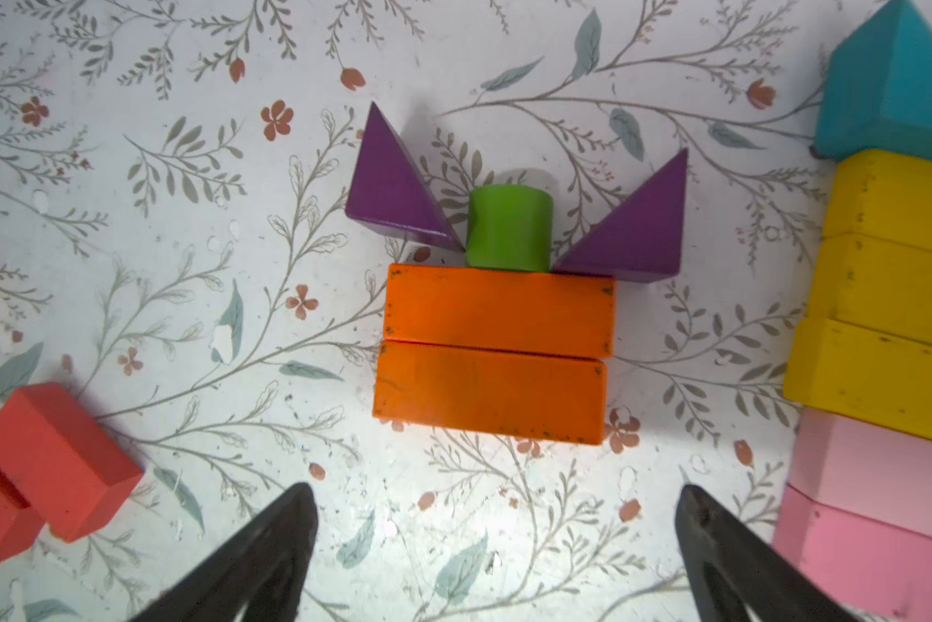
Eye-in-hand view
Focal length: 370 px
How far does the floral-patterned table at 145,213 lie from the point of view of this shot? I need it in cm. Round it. Close to 18cm.
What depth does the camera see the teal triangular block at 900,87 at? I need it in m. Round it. About 0.12m from the camera.
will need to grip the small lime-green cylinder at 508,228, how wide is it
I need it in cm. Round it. 3cm or so.
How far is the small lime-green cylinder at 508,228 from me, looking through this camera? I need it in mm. About 142mm from the camera.
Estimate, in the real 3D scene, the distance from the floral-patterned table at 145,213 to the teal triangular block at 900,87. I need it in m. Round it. About 0.30m.
